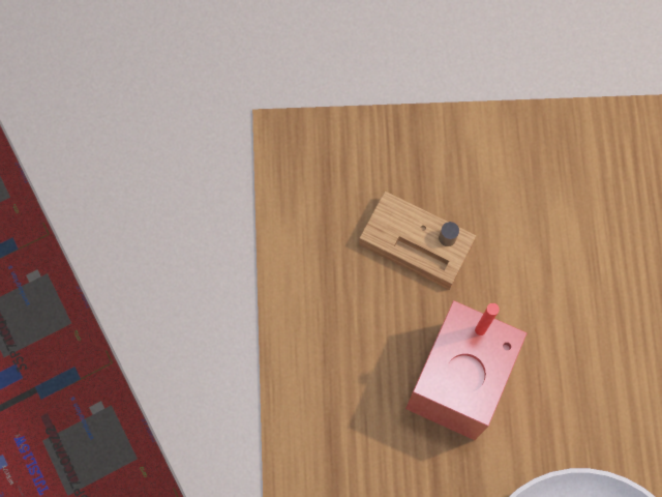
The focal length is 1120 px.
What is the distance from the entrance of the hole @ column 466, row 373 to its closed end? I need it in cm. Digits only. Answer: 0.7
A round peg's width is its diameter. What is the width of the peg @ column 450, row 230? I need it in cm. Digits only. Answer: 1.4
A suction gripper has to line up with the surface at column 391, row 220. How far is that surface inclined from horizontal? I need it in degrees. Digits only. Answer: 0
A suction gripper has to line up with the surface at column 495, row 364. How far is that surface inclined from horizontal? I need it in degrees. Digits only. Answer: 0
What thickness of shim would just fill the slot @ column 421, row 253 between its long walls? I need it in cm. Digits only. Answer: 0.9
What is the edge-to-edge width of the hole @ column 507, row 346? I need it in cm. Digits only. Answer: 0.6
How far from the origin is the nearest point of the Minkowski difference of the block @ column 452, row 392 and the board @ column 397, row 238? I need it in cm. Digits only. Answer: 2.9
